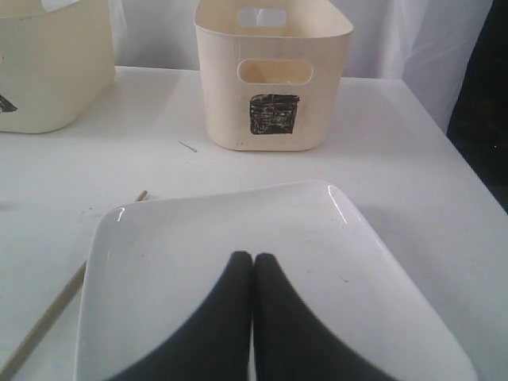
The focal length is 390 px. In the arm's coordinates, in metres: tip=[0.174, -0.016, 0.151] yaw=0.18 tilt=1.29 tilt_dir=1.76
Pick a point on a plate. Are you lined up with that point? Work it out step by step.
Plate: pixel (159, 238)
Going straight down, the gripper lands: below the picture
Offset right in the picture ≈ -0.086 m
Offset up in the picture ≈ 0.176 m
Picture right, in the arm's axes = (cos(yaw), sin(yaw)) = (cos(0.18), sin(0.18)) = (0.984, 0.179)
Picture up, in the arm's axes = (-sin(yaw), cos(yaw)) = (-0.179, 0.984)
Move = offset right × picture right + offset up × picture up = -0.086 × (0.984, 0.179) + 0.176 × (-0.179, 0.984) = (-0.116, 0.158) m
Target = tip + move = (0.174, -0.016) + (-0.116, 0.158) = (0.058, 0.142) m
Length of the move = √((-0.116)² + 0.158²) = 0.196 m
Lined up (within 0.02 m)? 0.196 ≥ 0.02, so no
